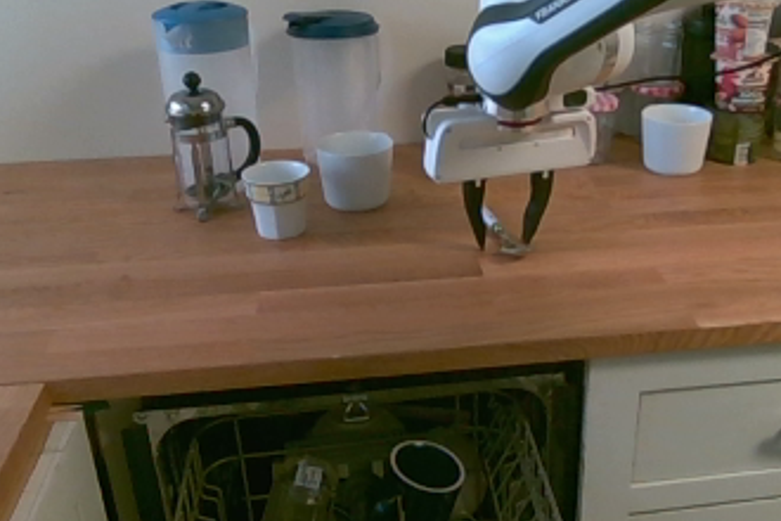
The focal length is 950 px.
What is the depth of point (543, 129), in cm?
106.2
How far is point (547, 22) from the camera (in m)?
0.82
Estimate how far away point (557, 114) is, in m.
1.04
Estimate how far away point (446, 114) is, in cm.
102.5
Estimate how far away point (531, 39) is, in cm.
83.5
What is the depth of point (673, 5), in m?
0.77
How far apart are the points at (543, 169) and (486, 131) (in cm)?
9.1
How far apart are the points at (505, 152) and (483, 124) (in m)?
0.05
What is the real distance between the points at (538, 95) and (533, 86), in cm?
1.7
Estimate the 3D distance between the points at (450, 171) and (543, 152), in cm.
11.1
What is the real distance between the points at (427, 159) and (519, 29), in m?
0.24
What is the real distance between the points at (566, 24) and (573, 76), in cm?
9.0
